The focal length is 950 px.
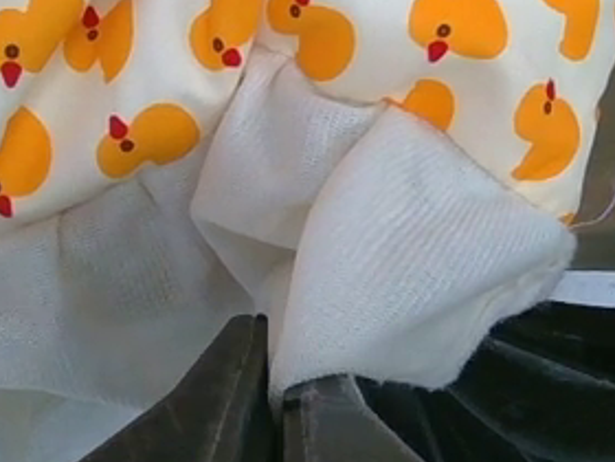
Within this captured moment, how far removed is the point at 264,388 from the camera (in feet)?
0.385

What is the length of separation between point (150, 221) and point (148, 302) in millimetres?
15

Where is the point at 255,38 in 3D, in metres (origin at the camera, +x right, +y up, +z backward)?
(-0.008, 0.029, -0.145)

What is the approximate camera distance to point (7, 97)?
0.155 meters

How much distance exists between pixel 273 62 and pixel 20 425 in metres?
0.085

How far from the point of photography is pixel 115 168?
156mm

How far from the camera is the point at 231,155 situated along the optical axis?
14.6 centimetres

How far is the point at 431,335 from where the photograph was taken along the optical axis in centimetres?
13.5

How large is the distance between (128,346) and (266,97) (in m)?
0.054

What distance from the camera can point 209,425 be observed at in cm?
9.8

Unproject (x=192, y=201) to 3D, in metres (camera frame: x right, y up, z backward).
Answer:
(-0.019, 0.005, -0.154)

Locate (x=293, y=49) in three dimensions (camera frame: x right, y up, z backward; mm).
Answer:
(-2, 27, -141)

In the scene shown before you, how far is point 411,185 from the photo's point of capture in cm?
12.9

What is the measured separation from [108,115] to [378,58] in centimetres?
4.5

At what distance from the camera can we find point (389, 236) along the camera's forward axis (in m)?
0.127

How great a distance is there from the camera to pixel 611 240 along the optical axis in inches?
9.59

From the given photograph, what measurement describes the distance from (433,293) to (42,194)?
70 mm
